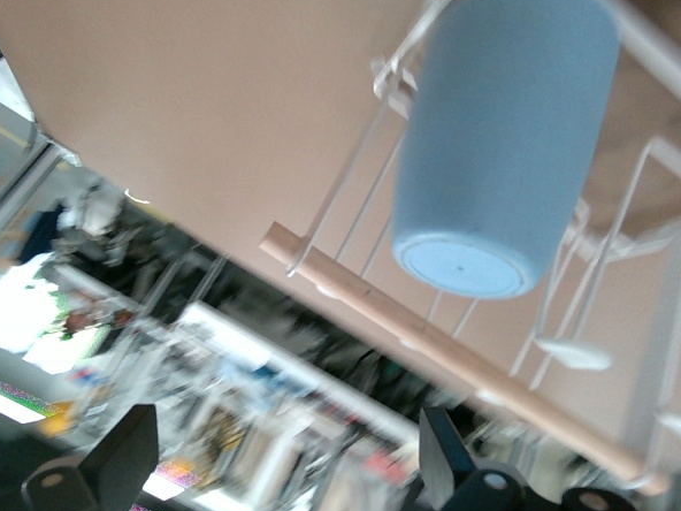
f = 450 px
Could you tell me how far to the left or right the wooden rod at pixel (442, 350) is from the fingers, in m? Looks like 0.068 m to the right.
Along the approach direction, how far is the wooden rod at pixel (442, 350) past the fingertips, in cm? 4.3 cm along the approach axis.
